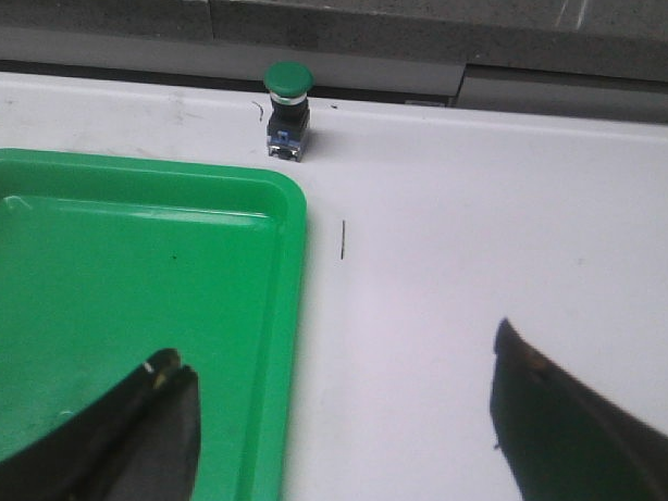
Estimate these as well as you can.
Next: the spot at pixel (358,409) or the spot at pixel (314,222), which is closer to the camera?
The spot at pixel (358,409)
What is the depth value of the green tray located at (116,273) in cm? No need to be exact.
Approximately 38 cm
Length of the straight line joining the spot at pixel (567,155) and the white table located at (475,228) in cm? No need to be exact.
Approximately 13 cm
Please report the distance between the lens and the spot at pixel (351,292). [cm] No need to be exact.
Approximately 39 cm
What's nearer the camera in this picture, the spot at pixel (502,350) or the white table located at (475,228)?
The spot at pixel (502,350)
